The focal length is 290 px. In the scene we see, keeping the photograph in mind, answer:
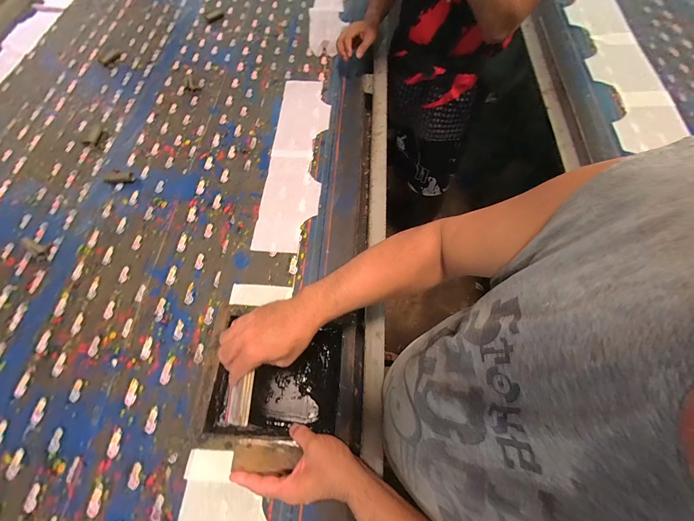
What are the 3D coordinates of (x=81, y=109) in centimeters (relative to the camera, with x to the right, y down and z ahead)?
(-76.9, -43.8, 85.1)

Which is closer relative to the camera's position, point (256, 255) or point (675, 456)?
point (675, 456)

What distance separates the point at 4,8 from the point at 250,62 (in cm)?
113.7

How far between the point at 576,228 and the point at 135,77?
118.5cm

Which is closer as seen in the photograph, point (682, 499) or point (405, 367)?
point (682, 499)

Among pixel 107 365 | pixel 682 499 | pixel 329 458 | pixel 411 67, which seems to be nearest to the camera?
pixel 682 499

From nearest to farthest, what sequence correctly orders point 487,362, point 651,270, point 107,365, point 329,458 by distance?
point 651,270 → point 487,362 → point 329,458 → point 107,365

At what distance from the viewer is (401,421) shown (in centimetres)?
40.3

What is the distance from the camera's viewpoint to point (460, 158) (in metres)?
1.162

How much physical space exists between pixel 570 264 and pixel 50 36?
1636 millimetres

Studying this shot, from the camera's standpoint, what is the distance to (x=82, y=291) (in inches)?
23.98

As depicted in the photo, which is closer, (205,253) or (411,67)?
(205,253)

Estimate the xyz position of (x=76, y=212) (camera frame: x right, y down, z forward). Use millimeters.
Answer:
(-639, -113, 693)

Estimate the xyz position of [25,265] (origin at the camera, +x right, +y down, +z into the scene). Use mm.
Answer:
(-699, 12, 638)

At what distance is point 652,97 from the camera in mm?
853

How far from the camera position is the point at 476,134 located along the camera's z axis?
1107 millimetres

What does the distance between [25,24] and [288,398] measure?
1.605 meters

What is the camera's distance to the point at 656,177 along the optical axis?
8.21 inches

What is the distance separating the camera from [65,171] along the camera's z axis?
75.1 cm

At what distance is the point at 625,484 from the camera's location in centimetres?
18.8

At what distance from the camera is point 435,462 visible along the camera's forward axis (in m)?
0.335

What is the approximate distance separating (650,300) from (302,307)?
34.2cm

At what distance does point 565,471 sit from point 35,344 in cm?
84.0
